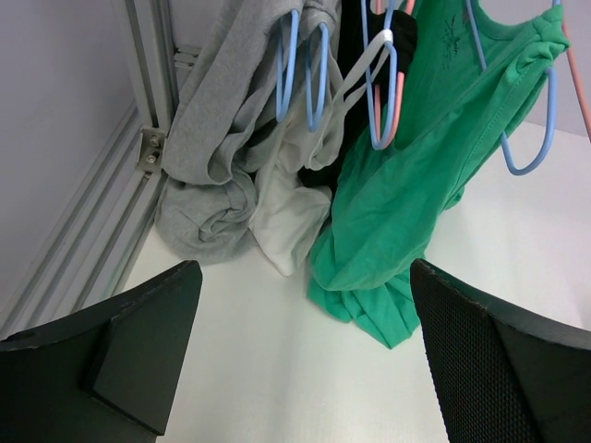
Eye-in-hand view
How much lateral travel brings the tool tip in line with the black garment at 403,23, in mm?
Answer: right by 62 millimeters
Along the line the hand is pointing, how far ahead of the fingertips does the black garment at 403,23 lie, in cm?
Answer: 16.1 centimeters
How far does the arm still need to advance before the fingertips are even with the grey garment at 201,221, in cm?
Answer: 19.4 centimeters
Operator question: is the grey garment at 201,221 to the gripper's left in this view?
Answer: yes
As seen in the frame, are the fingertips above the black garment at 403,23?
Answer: no
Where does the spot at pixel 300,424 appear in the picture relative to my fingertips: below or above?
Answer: below
